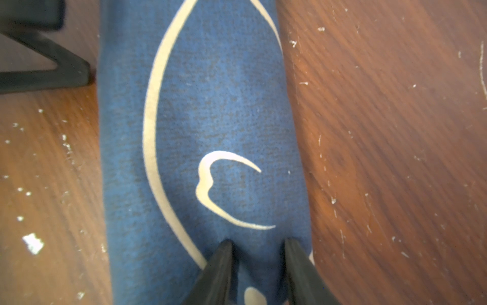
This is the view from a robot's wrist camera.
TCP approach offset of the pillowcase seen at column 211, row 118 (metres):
0.03
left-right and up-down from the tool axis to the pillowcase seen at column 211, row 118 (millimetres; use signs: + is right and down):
(-24, -63)
